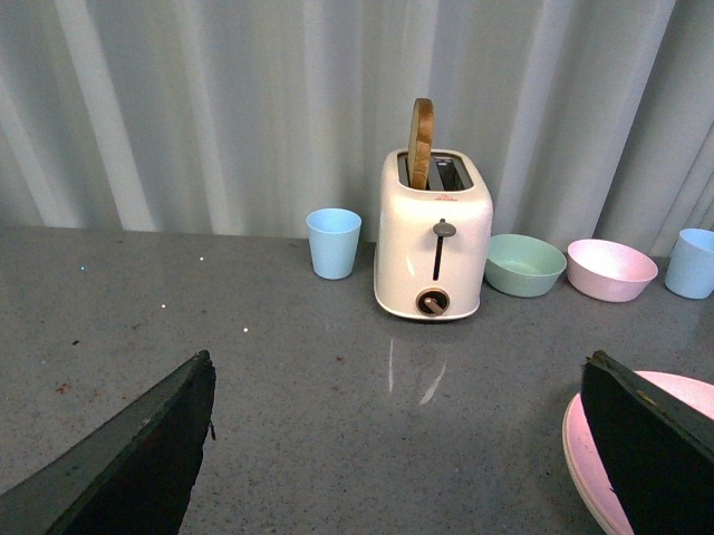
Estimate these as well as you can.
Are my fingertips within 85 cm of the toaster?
Yes.
